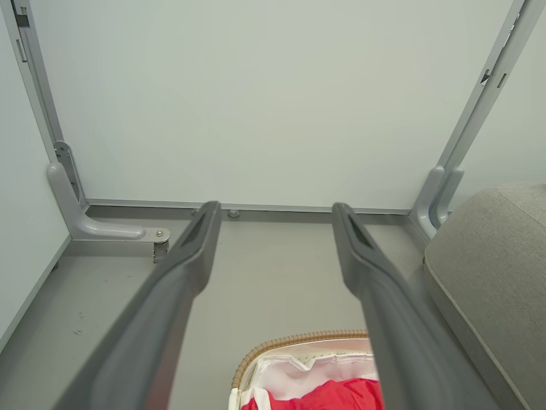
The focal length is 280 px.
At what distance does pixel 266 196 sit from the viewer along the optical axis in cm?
78.9

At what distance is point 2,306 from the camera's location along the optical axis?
40.6cm

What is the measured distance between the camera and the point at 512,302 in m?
0.429

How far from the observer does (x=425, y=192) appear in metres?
0.828

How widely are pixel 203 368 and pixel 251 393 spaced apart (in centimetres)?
16.5

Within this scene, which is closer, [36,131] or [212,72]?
[36,131]

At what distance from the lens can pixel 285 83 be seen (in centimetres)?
62.2

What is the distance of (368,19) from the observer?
0.567 metres

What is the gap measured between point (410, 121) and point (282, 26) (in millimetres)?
391

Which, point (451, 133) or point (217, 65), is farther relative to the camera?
point (451, 133)

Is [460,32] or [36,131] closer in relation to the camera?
[36,131]

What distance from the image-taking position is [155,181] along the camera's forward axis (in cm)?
72.4

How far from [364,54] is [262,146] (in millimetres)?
303

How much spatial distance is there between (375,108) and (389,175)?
0.683ft

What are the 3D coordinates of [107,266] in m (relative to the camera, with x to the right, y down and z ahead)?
(-0.412, 0.152, 0.666)

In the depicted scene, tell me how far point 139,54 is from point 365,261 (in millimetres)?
646

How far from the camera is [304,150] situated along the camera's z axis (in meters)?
0.720

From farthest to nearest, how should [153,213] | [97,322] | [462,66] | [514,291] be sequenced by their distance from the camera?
[153,213]
[462,66]
[97,322]
[514,291]

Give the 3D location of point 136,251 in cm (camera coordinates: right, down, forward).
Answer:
(-34.9, 11.9, 69.4)

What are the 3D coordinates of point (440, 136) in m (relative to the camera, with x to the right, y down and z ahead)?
(0.450, -0.184, 0.739)

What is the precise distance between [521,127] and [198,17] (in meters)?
0.873

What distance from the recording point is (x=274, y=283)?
68.9cm

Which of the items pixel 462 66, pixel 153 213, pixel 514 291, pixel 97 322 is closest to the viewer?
pixel 514 291
